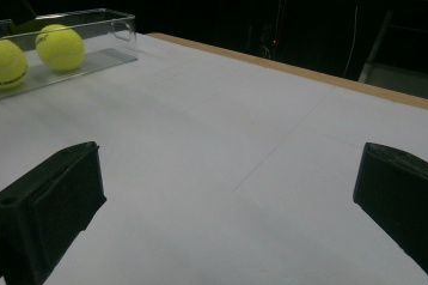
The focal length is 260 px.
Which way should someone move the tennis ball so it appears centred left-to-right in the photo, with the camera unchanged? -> Right.
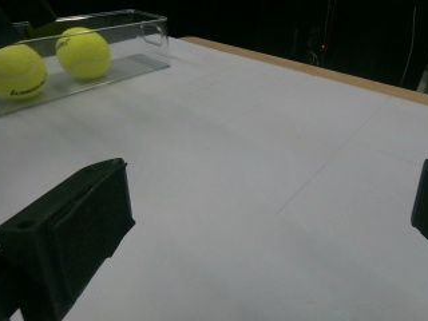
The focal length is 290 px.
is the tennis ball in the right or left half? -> Left.
